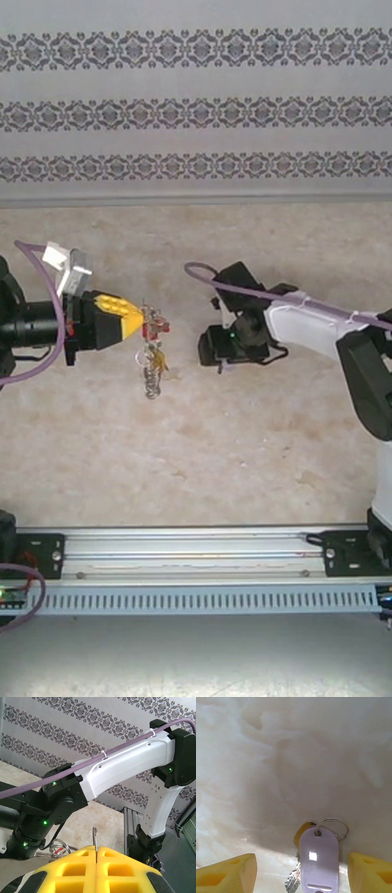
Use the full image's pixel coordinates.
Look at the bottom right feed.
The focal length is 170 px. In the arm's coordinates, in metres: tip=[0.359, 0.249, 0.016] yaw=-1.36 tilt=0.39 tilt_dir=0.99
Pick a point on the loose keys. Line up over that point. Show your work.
Loose keys: pixel (318, 861)
Where the gripper would land: (302, 860)
Offset right in the picture ≈ 0.009 m
Offset up in the picture ≈ 0.001 m
Picture right, in the arm's axes = (cos(yaw), sin(yaw)) = (cos(-1.36), sin(-1.36)) = (0.209, -0.978)
Picture up, in the arm's axes = (-sin(yaw), cos(yaw)) = (0.978, 0.209)
Move = offset right * picture right + offset up * picture up = 0.009 * (0.209, -0.978) + 0.001 * (0.978, 0.209) = (0.003, -0.009) m
Goal = tip + move = (0.359, 0.249) + (0.003, -0.009) = (0.362, 0.240) m
Length of the move = sqrt(0.003^2 + (-0.009)^2) = 0.009 m
Lined up to begin with (within 0.02 m)? 0.009 < 0.02, so yes
